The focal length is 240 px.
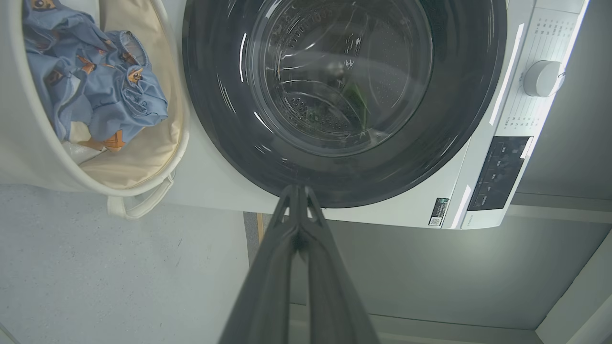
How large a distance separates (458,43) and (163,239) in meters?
0.895

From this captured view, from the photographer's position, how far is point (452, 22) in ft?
1.085

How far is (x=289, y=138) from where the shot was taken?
465 mm

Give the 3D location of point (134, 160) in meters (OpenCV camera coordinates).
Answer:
(-0.264, -0.010, 0.354)

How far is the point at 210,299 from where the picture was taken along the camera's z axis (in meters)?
1.098

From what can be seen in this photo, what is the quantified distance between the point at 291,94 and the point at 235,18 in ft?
0.507

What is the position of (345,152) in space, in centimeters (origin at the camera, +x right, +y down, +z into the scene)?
(7.8, -2.8, 45.1)

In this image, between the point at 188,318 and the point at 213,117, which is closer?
the point at 213,117

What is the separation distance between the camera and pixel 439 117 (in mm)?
384

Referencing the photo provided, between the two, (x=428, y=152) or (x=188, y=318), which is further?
(x=188, y=318)

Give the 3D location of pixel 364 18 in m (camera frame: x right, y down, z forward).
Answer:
(0.099, -0.250, 0.385)

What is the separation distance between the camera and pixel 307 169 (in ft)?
1.490

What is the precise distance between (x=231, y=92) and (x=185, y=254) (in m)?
0.718

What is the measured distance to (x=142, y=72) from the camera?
1.055 feet

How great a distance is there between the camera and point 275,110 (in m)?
0.453

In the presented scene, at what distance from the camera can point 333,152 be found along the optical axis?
1.496ft

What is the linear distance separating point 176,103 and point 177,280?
27.26 inches

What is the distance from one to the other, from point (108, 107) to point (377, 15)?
428 millimetres

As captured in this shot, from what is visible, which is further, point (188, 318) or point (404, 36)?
point (188, 318)

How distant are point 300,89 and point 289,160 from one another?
0.138 m

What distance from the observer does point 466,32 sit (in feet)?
1.065
